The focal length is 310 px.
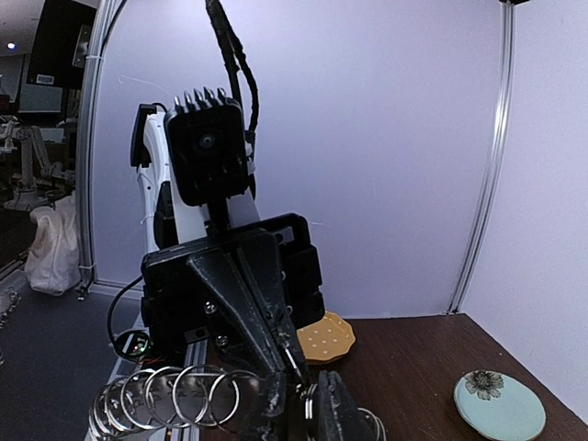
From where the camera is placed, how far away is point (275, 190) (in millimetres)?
680

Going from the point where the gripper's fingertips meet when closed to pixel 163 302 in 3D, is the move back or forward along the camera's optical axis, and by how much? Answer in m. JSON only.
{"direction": "forward", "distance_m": 0.064}

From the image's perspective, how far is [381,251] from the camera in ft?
2.513

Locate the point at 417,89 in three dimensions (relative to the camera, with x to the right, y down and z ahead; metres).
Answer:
(0.287, -0.307, 0.668)

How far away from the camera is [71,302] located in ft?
1.781

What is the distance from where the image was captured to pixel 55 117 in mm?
4415

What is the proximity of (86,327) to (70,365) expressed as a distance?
11.2cm

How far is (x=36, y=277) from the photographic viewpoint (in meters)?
0.502

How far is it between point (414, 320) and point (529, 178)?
471 millimetres

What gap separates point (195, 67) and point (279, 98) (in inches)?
7.55

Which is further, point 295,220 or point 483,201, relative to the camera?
point 483,201

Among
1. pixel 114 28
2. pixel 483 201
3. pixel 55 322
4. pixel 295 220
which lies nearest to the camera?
pixel 295 220

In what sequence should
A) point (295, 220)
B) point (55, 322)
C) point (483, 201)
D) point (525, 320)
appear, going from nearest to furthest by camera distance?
point (295, 220) → point (55, 322) → point (525, 320) → point (483, 201)

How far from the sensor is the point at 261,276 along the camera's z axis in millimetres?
138

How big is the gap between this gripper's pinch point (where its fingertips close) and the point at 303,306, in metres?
0.096

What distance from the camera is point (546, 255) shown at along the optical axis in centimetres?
56.2

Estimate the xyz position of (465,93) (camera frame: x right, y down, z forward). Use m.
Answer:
(0.437, -0.325, 0.691)

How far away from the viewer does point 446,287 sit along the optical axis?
2.764ft

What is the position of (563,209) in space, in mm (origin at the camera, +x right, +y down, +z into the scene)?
(598, -18, 525)

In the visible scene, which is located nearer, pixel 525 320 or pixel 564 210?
pixel 564 210

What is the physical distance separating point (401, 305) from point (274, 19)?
79.2 centimetres

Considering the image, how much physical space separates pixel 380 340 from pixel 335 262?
0.218 meters

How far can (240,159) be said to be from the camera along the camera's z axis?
0.147 metres

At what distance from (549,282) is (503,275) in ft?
0.510

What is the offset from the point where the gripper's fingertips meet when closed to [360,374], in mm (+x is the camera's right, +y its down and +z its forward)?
(115, 236, 431)

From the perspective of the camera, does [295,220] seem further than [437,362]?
No

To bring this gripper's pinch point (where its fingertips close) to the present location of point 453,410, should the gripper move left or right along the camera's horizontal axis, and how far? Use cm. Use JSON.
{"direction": "right", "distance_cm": 27.3}
